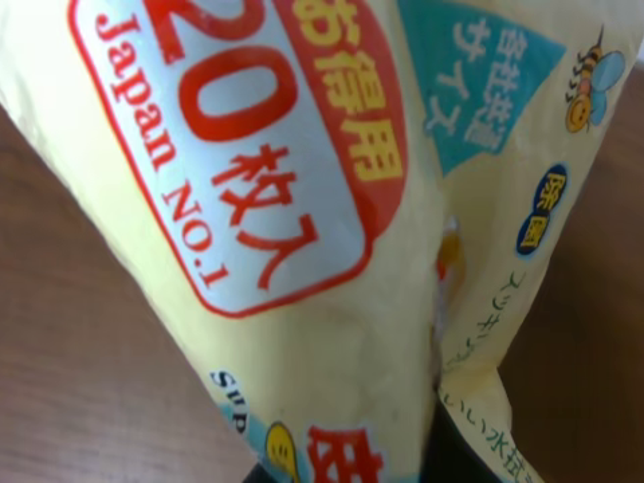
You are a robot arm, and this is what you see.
- Find the depth of the spot at pixel (607, 319). Give it in inches. Round it.
- I'd estimate 8 inches.
- Of the spot at pixel (101, 384) and the spot at pixel (400, 409), which one is farther from the camera?
- Probably the spot at pixel (101, 384).
- The spot at pixel (534, 356) is less than 14 inches from camera, true?
- Yes.
- How far into the scene is the spot at pixel (577, 337), counting from the camera in inches? Round it.
- Somewhere near 8 inches.
- What's the distance to the spot at pixel (4, 246) from the camera position in inches? Round it.
- Maybe 7 inches.
- Quick one: depth of the spot at pixel (565, 321) in inches? Round it.
- The camera is 8 inches from the spot at pixel (565, 321).
- What's the spatial distance between the spot at pixel (607, 319) and the spot at pixel (400, 409) in inches? Round it.
- About 8 inches, straight-line.
